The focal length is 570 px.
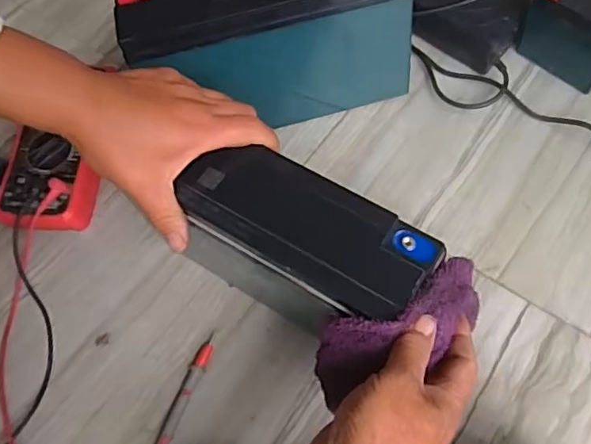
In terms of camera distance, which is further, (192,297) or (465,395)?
(192,297)

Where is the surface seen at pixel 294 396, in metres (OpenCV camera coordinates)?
(0.001, 0.153, 0.512)

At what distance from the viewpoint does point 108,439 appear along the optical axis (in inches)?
20.78

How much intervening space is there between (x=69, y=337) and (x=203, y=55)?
0.318m

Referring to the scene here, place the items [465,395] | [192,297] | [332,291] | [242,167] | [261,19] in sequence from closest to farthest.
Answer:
[465,395]
[332,291]
[242,167]
[261,19]
[192,297]

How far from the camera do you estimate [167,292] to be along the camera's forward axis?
0.576 meters

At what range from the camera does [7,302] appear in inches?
23.65

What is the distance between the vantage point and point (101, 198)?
2.081ft

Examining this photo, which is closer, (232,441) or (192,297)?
(232,441)

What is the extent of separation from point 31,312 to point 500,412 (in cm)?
45.1

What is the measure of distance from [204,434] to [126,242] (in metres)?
0.215

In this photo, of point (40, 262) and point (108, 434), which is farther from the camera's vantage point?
point (40, 262)

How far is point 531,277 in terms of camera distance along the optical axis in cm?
52.0

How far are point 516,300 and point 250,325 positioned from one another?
0.824 ft

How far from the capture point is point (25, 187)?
608mm

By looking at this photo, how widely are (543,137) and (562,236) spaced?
12.0cm

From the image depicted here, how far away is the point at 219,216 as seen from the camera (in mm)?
411

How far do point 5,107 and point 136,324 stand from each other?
0.264 meters

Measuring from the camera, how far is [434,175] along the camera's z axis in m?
0.582

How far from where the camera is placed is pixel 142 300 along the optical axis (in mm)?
579

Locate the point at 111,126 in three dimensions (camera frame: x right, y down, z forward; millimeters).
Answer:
(-118, -63, 386)

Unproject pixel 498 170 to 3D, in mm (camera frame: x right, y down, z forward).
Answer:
(216, -54, 576)

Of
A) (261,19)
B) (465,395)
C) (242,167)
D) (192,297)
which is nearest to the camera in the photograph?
(465,395)
